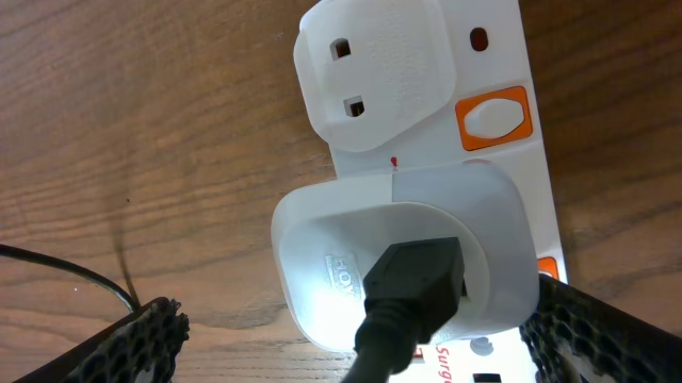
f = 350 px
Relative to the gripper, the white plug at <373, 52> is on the right.
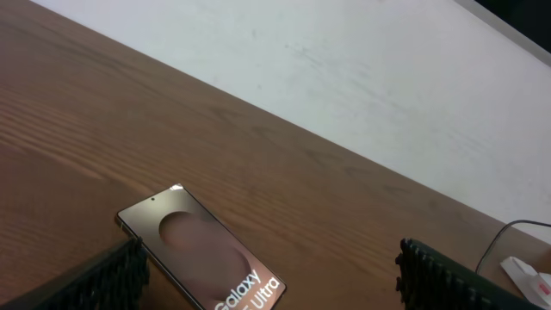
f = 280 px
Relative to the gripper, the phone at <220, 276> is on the left.
